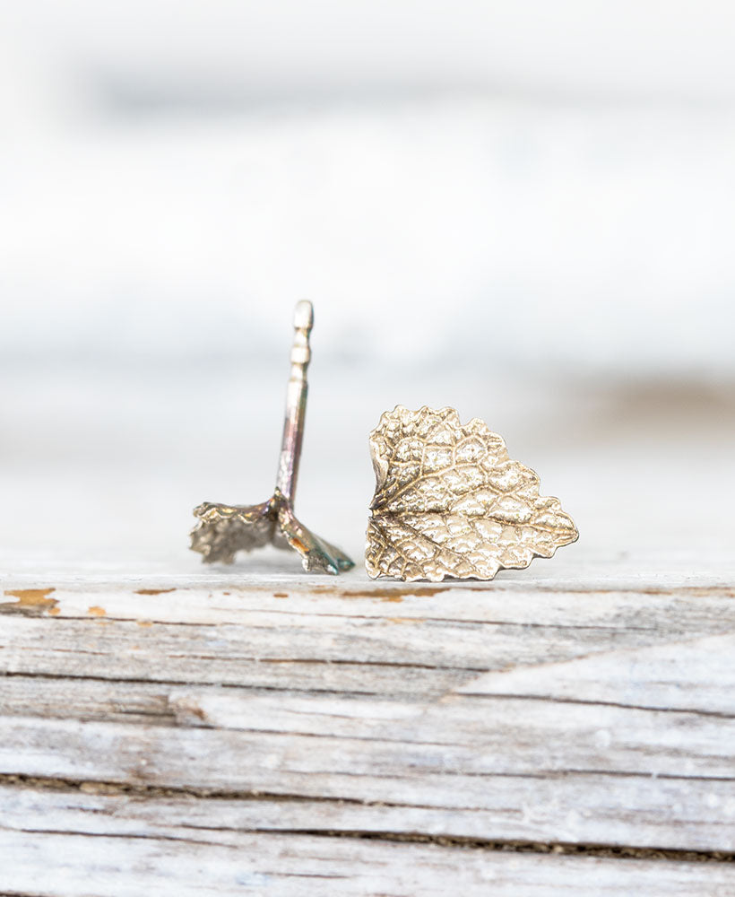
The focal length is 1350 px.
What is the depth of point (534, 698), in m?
0.058
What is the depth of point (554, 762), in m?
0.058
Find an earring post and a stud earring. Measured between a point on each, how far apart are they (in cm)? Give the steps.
Earring post: pixel (296, 402), depth ≈ 6.9 cm
Stud earring: pixel (280, 506), depth ≈ 6.7 cm
Difference across the image ≈ 0.5 cm
Depth difference = 6.9 − 6.7 = 0.2 cm
Distance = √(difference across the image² + depth difference²) = √(0.5² + 0.2²) = 0.5 cm
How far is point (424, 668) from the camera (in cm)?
5.9
